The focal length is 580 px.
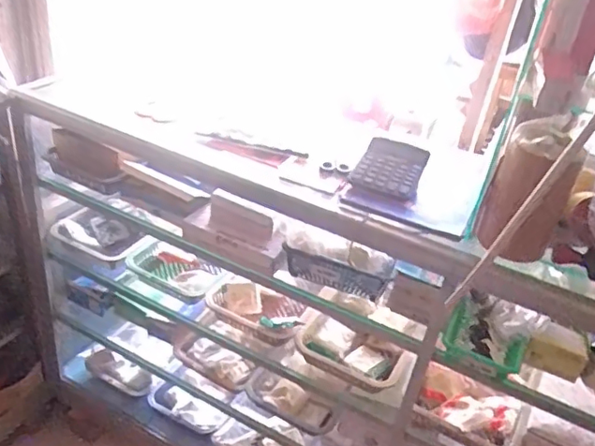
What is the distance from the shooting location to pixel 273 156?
111.6cm

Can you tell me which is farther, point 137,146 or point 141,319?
point 141,319

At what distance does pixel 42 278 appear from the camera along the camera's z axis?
163.7 cm

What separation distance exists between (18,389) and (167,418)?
444 millimetres

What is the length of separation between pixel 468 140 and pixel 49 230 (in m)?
1.751

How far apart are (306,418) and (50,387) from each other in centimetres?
85.0

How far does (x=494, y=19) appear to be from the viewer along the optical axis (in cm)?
215.4

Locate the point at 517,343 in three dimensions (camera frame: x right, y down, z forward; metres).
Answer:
(0.390, 0.214, 1.039)

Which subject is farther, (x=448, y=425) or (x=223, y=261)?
(x=223, y=261)

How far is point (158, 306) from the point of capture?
1.533 meters

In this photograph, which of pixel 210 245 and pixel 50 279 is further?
pixel 50 279

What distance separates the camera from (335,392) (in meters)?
1.403

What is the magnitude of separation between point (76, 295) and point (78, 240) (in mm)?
201

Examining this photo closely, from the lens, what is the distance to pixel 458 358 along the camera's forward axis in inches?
40.02

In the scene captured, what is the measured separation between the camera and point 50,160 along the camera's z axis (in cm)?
141.5

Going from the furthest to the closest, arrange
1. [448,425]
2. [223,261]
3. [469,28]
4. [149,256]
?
[469,28] > [149,256] > [223,261] > [448,425]

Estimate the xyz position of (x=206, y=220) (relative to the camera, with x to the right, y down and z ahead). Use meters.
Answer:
(-0.206, -0.005, 1.298)

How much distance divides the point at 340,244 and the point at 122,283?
0.710 metres

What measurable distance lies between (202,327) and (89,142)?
561 mm

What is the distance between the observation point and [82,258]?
1584 millimetres

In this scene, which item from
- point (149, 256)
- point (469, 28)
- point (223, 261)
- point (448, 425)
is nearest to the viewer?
point (448, 425)

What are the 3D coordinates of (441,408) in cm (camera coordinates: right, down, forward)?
(29.5, 38.1, 119.3)

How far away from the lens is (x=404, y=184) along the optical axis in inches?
40.51
